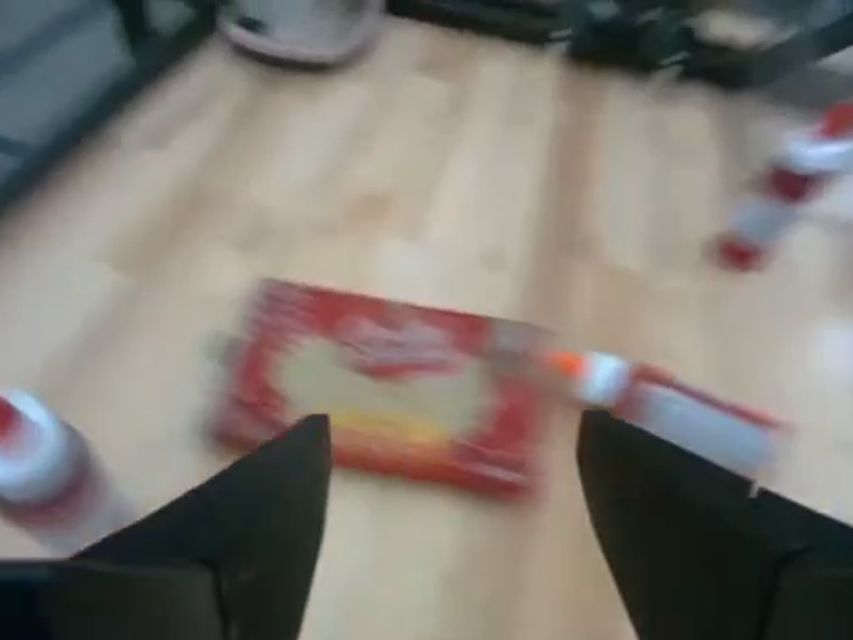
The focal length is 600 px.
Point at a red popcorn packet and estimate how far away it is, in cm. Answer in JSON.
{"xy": [377, 363], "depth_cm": 31.5}
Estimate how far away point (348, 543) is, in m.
0.270
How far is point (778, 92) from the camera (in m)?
0.592
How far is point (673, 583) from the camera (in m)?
0.076
